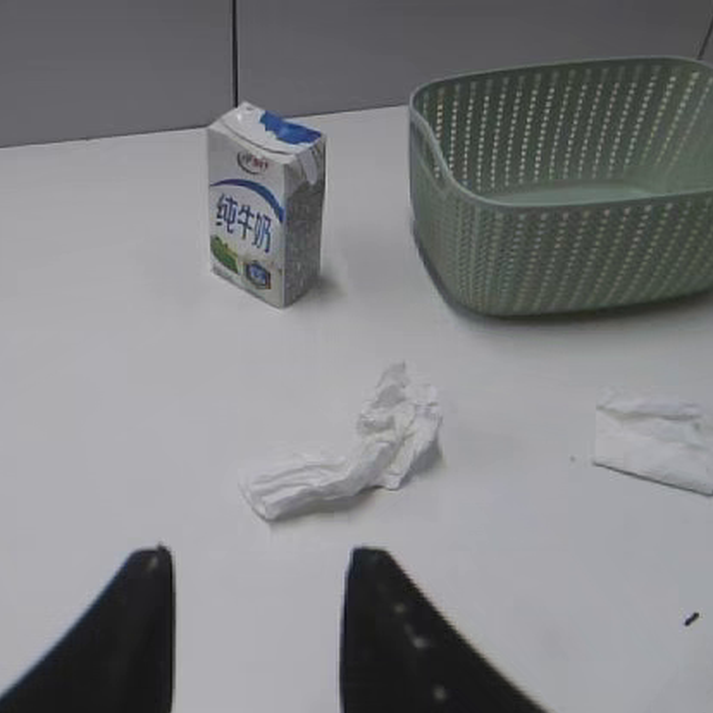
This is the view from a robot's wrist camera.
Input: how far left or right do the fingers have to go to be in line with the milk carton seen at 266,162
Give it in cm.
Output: 1.0 cm to the right.
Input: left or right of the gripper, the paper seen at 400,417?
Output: Right.
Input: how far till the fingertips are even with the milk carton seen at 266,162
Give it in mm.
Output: ~376 mm.
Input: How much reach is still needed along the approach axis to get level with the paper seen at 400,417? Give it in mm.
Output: ~305 mm.
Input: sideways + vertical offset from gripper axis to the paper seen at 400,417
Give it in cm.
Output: 8.0 cm to the right; 9.7 cm down.
